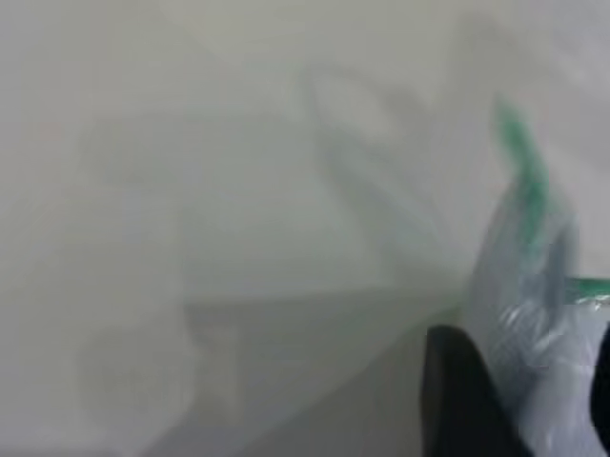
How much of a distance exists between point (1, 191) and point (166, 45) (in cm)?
7.6

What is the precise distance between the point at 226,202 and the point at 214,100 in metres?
0.04

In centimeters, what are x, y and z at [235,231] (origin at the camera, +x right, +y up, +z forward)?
(-2.4, 0.1, 18.8)

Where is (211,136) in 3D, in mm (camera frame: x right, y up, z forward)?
(-34, 34, 198)

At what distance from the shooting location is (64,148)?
17.0 centimetres

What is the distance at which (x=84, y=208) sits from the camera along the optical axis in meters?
0.17

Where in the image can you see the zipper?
(518, 162)

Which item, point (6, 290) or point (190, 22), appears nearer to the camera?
point (6, 290)

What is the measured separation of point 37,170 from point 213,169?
0.173 feet

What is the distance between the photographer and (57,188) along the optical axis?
0.542 feet

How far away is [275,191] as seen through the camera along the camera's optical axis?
7.98 inches

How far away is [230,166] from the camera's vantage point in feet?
0.65

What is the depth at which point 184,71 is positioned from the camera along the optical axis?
20.1 centimetres

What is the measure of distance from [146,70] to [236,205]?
0.05 metres

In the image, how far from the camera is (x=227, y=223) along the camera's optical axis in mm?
188

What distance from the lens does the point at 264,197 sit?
0.20m
